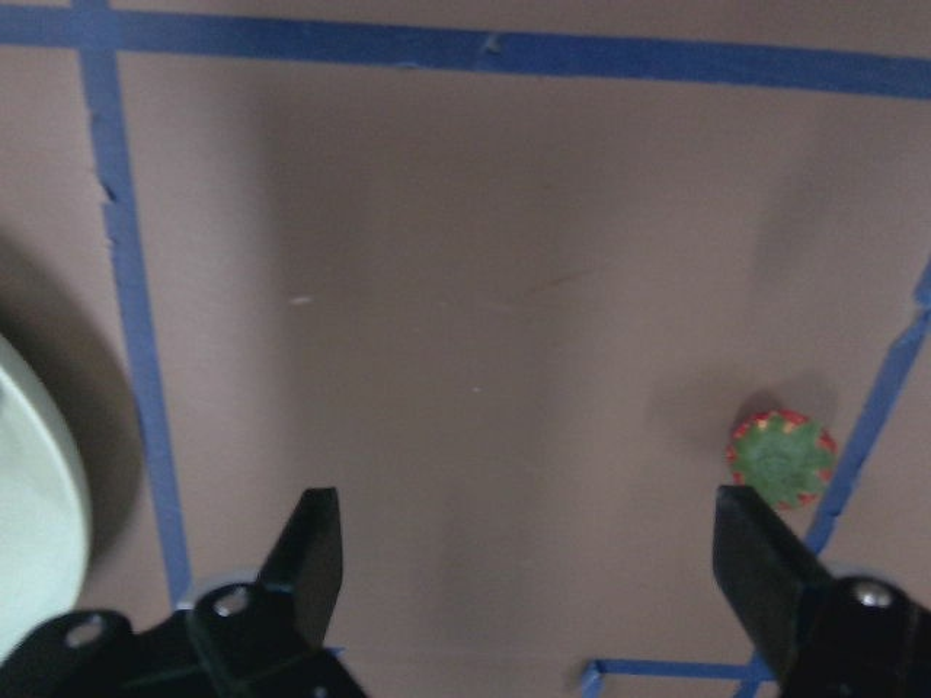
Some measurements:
Does aligning the hand with the mint-green plate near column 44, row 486 involve moving right?
Nope.
what's the forward distance to the mint-green plate from the fingertips along the gripper's axis
(in mm) No need to be exact.
About 52 millimeters.
